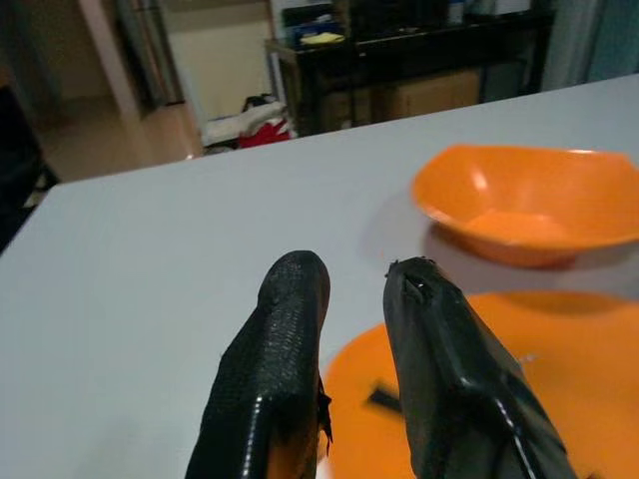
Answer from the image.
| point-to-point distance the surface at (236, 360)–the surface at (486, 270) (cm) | 30.5 |
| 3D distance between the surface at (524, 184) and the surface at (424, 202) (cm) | 11.9 |
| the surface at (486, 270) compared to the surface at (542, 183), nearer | surface at (486, 270) |
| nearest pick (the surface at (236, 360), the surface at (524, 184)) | surface at (236, 360) |
